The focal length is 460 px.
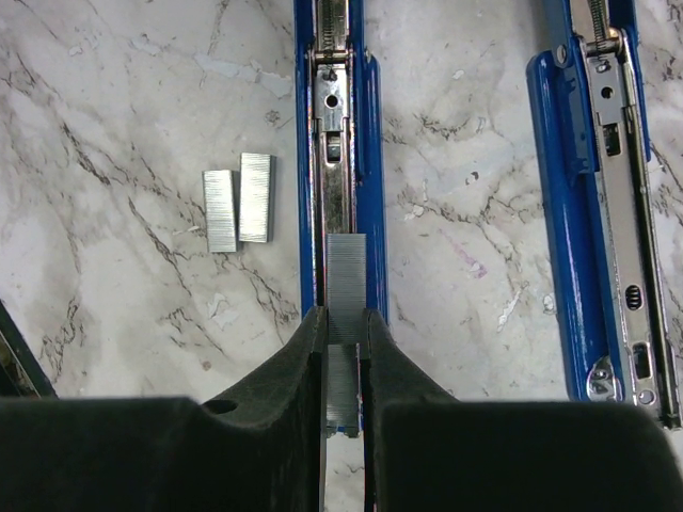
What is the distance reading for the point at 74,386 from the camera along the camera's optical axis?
8.42 inches

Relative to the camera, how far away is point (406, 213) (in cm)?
18.7

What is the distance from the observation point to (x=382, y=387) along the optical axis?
82 millimetres

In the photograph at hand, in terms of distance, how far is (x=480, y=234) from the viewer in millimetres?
185

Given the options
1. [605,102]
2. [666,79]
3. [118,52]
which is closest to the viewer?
[605,102]

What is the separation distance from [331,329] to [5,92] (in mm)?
173

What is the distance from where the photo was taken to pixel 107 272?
205mm

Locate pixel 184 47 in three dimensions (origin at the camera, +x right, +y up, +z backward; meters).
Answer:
(-0.063, 0.084, -0.188)

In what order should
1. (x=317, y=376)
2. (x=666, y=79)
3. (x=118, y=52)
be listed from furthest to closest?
(x=118, y=52)
(x=666, y=79)
(x=317, y=376)

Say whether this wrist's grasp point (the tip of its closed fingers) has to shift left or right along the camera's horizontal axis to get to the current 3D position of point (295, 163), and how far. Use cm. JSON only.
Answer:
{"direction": "left", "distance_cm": 2.2}

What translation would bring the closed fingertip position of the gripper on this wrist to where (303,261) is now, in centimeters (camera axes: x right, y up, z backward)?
(-1.8, 1.7, -3.7)

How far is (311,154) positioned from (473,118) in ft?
0.22

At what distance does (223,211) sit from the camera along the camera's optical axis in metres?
0.19

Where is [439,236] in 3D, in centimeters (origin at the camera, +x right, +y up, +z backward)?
(4.0, 0.8, -18.7)

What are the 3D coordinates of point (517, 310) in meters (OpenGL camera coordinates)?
(0.073, -0.023, -0.188)

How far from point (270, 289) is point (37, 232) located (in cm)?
10.4

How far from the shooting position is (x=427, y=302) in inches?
7.53

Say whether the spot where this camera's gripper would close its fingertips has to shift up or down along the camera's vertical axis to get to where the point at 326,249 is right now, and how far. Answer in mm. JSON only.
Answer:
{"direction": "up", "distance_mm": 22}

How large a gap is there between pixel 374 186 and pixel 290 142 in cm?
3.9

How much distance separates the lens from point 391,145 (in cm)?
18.5

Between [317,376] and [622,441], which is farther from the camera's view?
[317,376]

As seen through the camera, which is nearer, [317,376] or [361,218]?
[317,376]

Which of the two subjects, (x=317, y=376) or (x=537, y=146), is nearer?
(x=317, y=376)

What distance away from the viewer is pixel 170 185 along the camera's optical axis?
197 millimetres

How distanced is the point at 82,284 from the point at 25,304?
2.9 centimetres

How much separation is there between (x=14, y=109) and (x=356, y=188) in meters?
0.15

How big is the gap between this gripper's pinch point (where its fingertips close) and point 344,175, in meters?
0.05
